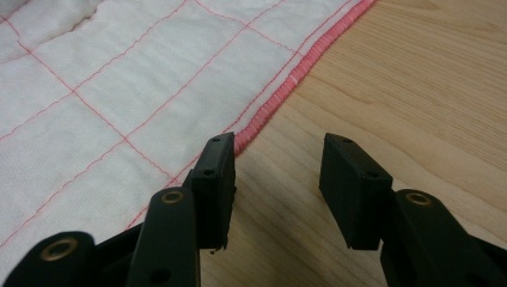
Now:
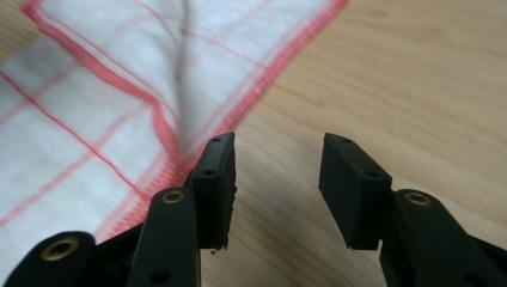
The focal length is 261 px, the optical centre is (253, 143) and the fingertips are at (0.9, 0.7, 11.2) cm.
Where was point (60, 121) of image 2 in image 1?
[98, 112]
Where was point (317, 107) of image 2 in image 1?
[362, 104]
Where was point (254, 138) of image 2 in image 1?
[292, 133]
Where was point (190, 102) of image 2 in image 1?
[223, 89]
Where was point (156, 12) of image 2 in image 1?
out of view
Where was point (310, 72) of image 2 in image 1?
[352, 64]
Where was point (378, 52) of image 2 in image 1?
[427, 47]
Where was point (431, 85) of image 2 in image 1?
[486, 86]
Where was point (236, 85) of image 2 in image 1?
[272, 74]
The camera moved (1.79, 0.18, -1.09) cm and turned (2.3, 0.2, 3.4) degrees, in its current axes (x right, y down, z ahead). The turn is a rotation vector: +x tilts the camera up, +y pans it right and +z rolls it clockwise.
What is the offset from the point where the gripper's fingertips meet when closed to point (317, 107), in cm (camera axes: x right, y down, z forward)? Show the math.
In image 1: (362, 104)
Lens distortion: small
With the camera's turn undone = (362, 104) rotated by (-2.3, -0.2, -3.4) degrees = (358, 108)
Disparity in x = 358 − 317 = 41 px
Pixels from centre = 358 − 253 = 105 px
Depth = (focal length × move right − pixels from centre × move ahead) / disparity = (261 × 1.79 − 105 × (-1.09)) / 41 = (467.19 − (-114.45)) / 41 = 581.64 / 41 = 14.2 cm
Right of the camera = (x − centre x) × depth / focal length = (317 − 253) × 14.2 / 261 = 3.5 cm
Down from the camera = (y − centre y) × depth / focal length = (107 − 143) × 14.2 / 261 = -2.0 cm
Offset = (right, down, depth) − fingertips = (3.5, -2.0, 14.2) − (0.9, 0.7, 11.2) = (2.6, -2.7, 3.0) cm
Between the fingers? no
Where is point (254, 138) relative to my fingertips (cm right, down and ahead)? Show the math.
In image 1: (292, 133)
Lens distortion: small
With the camera's turn undone = (292, 133) rotated by (-2.3, -0.2, -3.4) degrees = (291, 141)
Disparity in x = 291 − 254 = 37 px
Pixels from centre = 291 − 253 = 38 px
Depth = (focal length × move right − pixels from centre × move ahead) / disparity = (261 × 1.79 − 38 × (-1.09)) / 37 = (467.19 − (-41.42)) / 37 = 508.61 / 37 = 13.7 cm
Right of the camera = (x − centre x) × depth / focal length = (254 − 253) × 13.7 / 261 = 0.1 cm
Down from the camera = (y − centre y) × depth / focal length = (138 − 143) × 13.7 / 261 = -0.3 cm
Offset = (right, down, depth) − fingertips = (0.1, -0.3, 13.7) − (0.9, 0.7, 11.2) = (-0.8, -1.0, 2.5) cm
Between the fingers? no
